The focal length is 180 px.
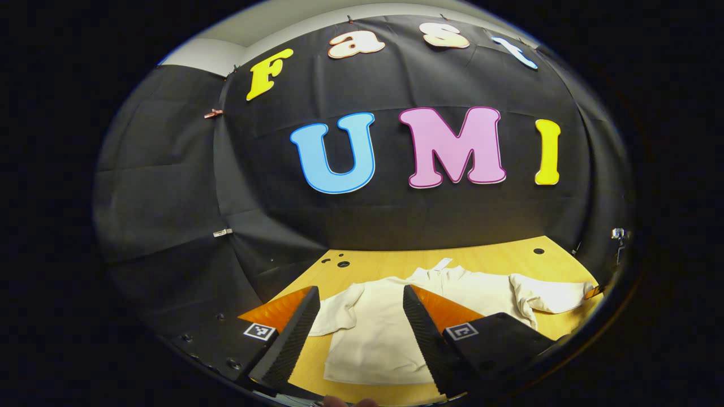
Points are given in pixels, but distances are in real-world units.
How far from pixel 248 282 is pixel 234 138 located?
33.06 inches

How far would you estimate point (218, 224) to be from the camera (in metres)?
0.65

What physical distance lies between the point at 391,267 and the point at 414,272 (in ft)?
0.37

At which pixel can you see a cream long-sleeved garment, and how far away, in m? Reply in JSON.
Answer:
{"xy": [373, 333], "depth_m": 0.300}

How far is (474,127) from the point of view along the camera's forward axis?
0.46 meters

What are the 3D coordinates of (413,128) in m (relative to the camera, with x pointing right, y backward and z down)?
(0.168, -0.524, -0.299)

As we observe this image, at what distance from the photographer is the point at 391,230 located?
0.71m

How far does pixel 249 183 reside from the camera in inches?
30.20

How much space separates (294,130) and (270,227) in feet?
1.73

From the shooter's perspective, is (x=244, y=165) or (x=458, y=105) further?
(x=244, y=165)

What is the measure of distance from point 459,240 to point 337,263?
0.51 metres

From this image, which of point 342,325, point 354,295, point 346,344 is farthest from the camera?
point 354,295

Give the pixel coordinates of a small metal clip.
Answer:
[617,233]

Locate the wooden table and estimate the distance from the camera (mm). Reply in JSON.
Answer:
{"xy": [396, 263], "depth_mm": 659}

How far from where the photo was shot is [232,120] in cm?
66.7

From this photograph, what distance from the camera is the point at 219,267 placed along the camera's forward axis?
0.60m

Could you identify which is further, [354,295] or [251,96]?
[251,96]

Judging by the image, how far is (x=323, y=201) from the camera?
0.72 meters

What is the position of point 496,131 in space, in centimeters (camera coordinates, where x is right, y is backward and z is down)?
(46.0, -43.7, -29.6)

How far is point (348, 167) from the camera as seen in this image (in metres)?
0.64
